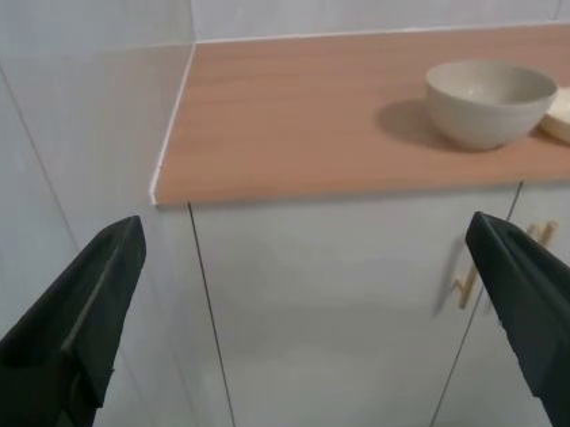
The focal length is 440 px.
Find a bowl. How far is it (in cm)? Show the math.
Location: (465, 100)
Edge pixels: (428, 105), (549, 105)
Span in pixels = 549 - 428 = 121 px
True span ≈ 12.2 cm
Depth = focal length × true span / span in pixels = 440 × 12.2 / 121 = 44.4 cm
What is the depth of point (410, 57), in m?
0.772
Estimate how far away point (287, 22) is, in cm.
87.5
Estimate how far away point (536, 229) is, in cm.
53.9
